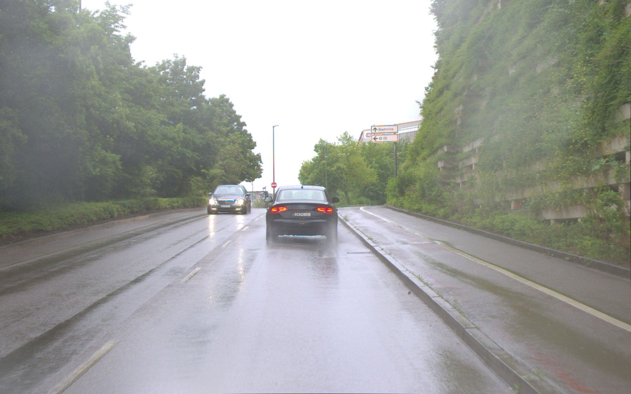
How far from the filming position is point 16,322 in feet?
38.8

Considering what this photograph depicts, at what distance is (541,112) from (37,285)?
1565cm

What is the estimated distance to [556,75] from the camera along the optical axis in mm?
28351

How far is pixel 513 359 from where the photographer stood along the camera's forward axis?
29.7 feet

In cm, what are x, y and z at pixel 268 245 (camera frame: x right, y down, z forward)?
(-107, 123, 2648)

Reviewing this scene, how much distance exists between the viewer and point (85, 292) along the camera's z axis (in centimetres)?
1519

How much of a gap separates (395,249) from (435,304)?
9.54 meters

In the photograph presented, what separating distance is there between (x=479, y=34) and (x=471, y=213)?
73.5 ft

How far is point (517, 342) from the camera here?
968 cm

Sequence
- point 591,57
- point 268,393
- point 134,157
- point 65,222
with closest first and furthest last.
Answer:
point 268,393
point 591,57
point 65,222
point 134,157

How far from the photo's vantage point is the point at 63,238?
27282 millimetres

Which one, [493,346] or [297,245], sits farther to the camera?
[297,245]

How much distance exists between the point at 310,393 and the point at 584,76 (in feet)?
57.2

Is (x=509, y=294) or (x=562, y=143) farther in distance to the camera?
(x=562, y=143)

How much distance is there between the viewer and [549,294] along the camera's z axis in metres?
13.7

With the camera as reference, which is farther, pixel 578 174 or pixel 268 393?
pixel 578 174

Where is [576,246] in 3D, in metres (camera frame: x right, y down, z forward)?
(4.51, 0.91, 19.32)

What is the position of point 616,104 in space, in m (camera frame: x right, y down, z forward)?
(5.64, -1.64, 20.93)

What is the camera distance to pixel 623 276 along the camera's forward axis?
1529 cm

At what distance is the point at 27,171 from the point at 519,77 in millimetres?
14815

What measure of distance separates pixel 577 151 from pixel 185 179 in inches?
1730

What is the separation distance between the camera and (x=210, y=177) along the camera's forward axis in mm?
74347

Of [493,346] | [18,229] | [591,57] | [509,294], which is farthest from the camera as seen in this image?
[18,229]
